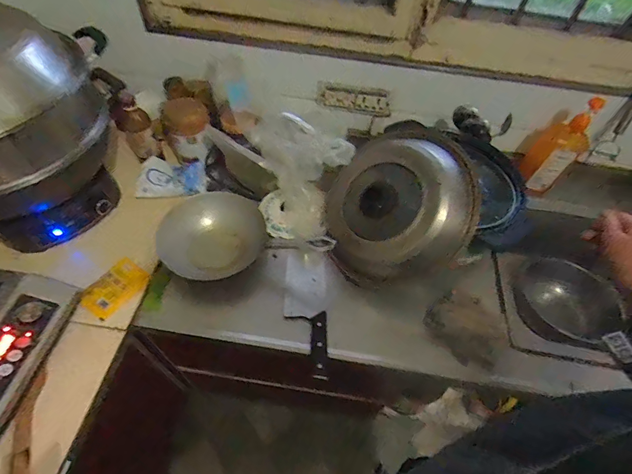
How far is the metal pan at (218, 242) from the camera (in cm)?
75.2
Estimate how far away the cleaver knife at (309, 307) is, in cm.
68.2
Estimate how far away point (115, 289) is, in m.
0.660
